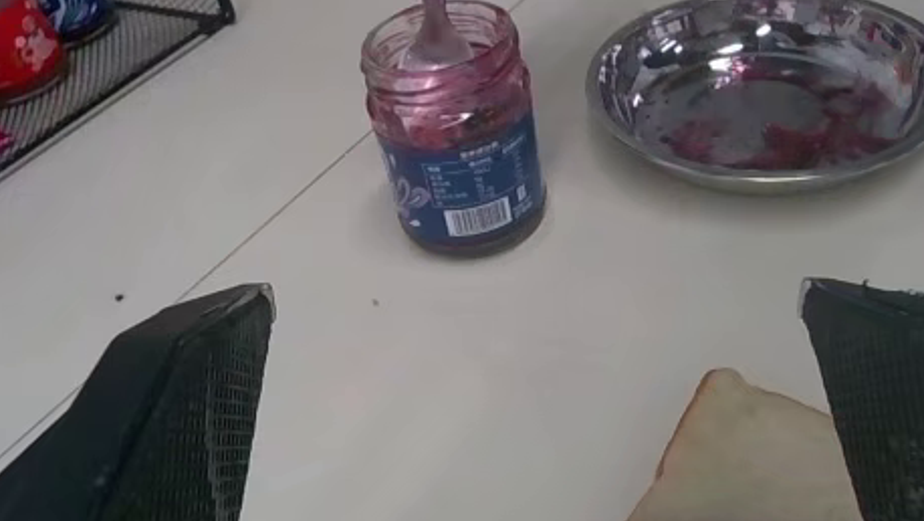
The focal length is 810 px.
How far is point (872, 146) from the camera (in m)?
0.307
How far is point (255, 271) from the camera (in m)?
0.325
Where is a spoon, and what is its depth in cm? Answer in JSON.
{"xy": [440, 47], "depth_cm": 26.2}
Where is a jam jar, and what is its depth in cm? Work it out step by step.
Position in the image: (454, 128)
Edge pixels: (378, 140), (532, 118)
Span in pixels = sqrt((532 - 378)^2 + (140 - 118)^2) = 156 px
Actual span ≈ 5.4 cm
Depth = focal length * actual span / span in pixels = 810 * 5.4 / 156 = 28.0 cm
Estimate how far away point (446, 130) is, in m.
0.265
